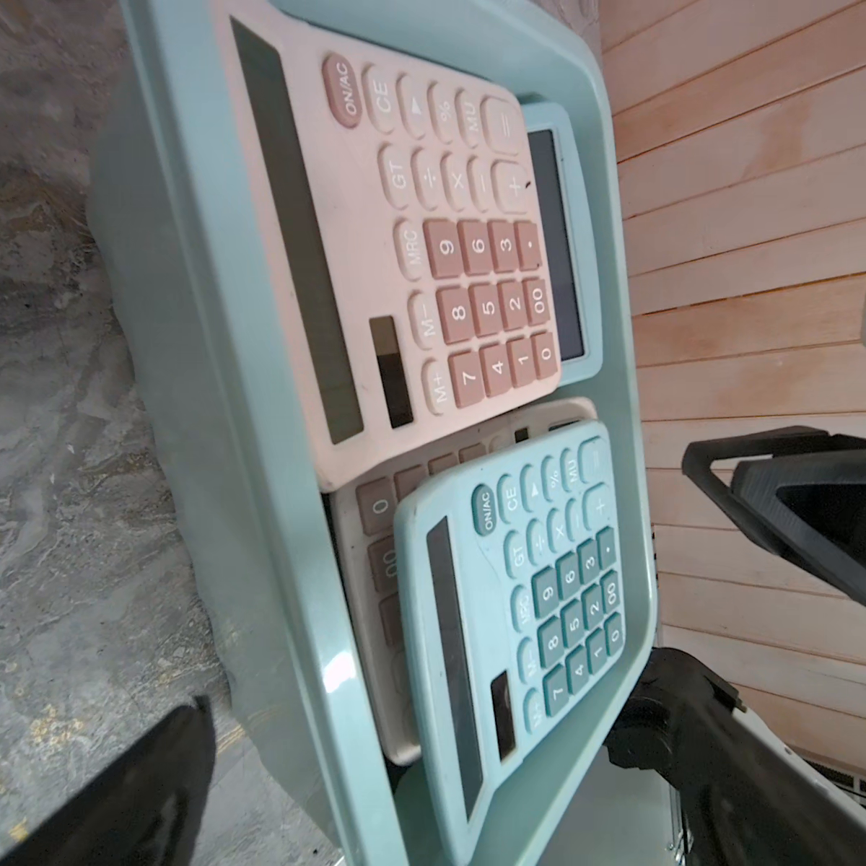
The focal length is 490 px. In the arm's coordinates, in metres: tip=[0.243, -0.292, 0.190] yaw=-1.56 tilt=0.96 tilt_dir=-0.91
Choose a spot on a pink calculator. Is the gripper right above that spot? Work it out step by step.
Pink calculator: at (385, 142)
Where the gripper would land: (351, 677)
Error right in the image ≈ 0.025 m
Error up in the image ≈ 0.141 m
Image right, in the arm's axes = (cos(yaw), sin(yaw)) = (cos(-1.56), sin(-1.56)) = (0.011, -1.000)
Image up, in the arm's axes = (-sin(yaw), cos(yaw)) = (1.000, 0.011)
Move = error right × image right + error up × image up = 0.025 × (0.011, -1.000) + 0.141 × (1.000, 0.011) = (0.141, -0.023) m
Goal = tip + move = (0.243, -0.292) + (0.141, -0.023) = (0.384, -0.315) m
Length of the move = √(0.141² + (-0.023)²) = 0.143 m
Lined up (within 0.02 m)? 0.143 ≥ 0.02, so no
